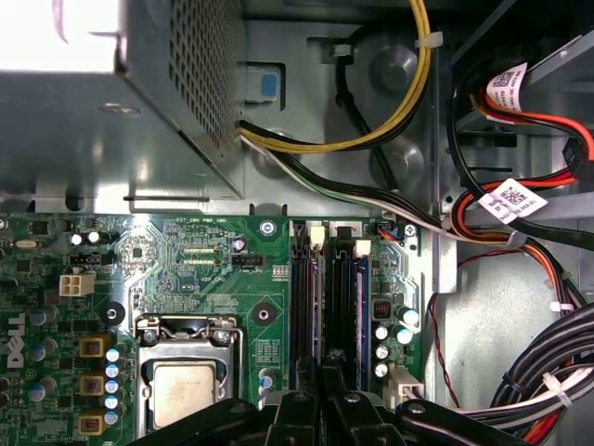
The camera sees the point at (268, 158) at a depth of 19.8 cm.
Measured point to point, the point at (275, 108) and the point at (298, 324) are 11.5 cm apart.
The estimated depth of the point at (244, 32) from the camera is 19.8 cm.
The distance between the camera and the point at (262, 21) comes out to 20.1 cm.
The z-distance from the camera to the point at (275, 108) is 20.0 cm.
